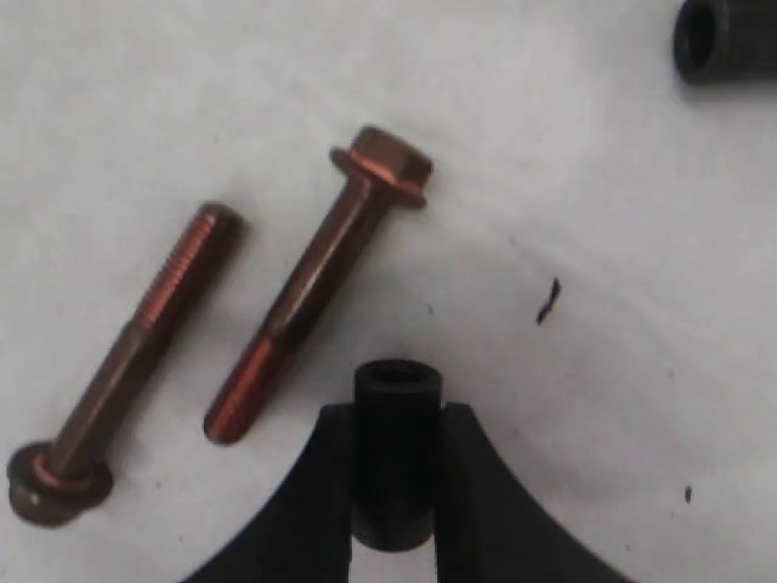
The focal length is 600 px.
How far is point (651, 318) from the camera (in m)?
0.132
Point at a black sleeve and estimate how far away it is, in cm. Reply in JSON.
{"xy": [397, 453], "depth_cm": 10.7}
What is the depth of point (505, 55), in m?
0.116
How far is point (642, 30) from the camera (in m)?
0.117
